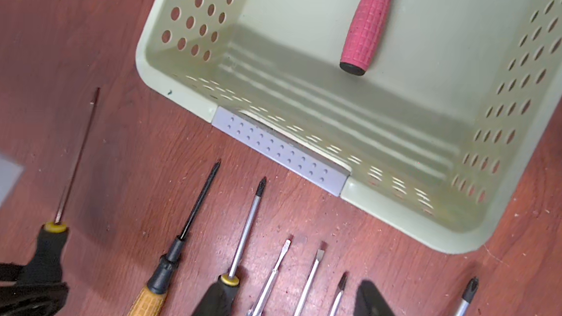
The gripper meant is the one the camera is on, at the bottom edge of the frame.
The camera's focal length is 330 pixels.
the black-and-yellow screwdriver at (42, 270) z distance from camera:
24.7 cm
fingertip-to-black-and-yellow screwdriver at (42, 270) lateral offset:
left 18.6 cm
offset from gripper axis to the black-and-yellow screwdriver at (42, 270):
left 18.6 cm, down 12.2 cm
